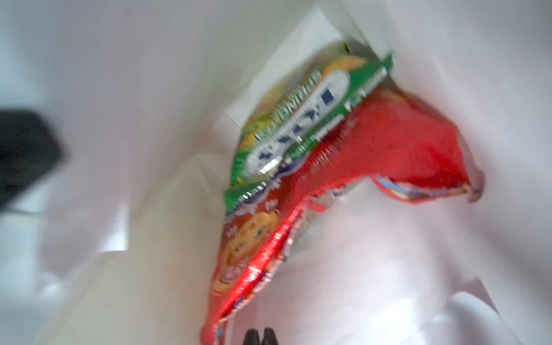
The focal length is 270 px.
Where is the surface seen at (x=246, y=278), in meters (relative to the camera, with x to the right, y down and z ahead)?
(-0.017, 0.057, 0.149)

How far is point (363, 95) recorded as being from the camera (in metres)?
0.169

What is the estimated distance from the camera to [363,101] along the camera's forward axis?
176 millimetres

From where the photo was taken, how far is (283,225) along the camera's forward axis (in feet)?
0.495

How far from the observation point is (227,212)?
0.700ft

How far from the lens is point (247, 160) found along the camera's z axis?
217mm

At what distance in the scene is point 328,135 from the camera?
181 millimetres

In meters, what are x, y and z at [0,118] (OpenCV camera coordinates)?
(-0.064, -0.012, 0.057)

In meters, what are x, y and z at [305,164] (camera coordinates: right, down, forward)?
(0.018, -0.004, 0.176)

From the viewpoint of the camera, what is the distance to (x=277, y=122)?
0.208 m

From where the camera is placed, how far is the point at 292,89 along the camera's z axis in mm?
216

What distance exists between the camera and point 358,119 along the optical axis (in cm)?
17.0

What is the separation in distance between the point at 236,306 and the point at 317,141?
0.109 m
